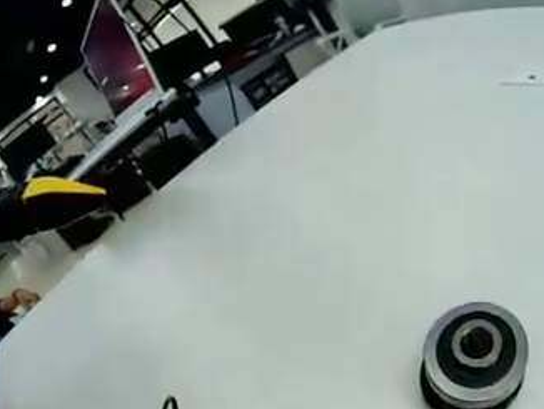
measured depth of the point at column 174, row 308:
0.239 m.
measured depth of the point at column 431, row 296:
0.154 m.
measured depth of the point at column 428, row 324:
0.142 m.
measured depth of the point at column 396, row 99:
0.389 m.
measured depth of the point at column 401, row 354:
0.135 m.
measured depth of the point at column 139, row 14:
4.172 m.
